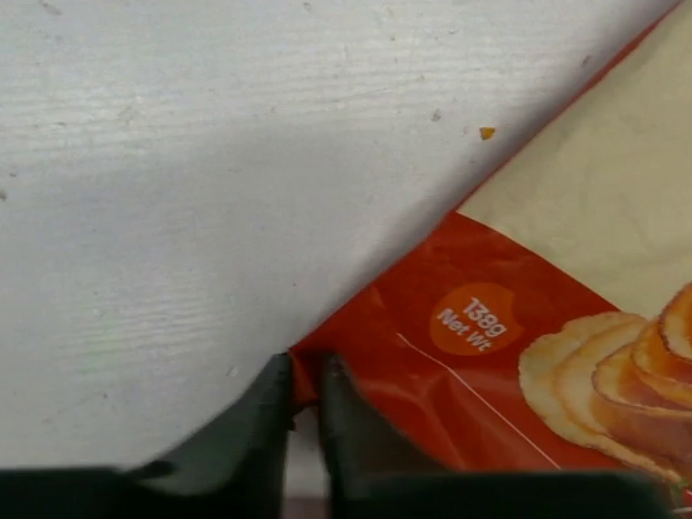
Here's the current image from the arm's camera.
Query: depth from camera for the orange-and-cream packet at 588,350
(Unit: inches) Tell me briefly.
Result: The estimated depth of the orange-and-cream packet at 588,350 from the camera is 5.4 in.
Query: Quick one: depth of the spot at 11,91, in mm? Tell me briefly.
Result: The depth of the spot at 11,91 is 124 mm.
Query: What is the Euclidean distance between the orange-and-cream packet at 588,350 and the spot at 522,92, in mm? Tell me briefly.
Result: The estimated distance from the spot at 522,92 to the orange-and-cream packet at 588,350 is 72 mm.
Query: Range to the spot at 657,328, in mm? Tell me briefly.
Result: The range from the camera to the spot at 657,328 is 136 mm.
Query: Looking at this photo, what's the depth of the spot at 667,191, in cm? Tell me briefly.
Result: Looking through the camera, the spot at 667,191 is about 12.9 cm away.
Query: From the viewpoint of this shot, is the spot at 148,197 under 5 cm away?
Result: nope
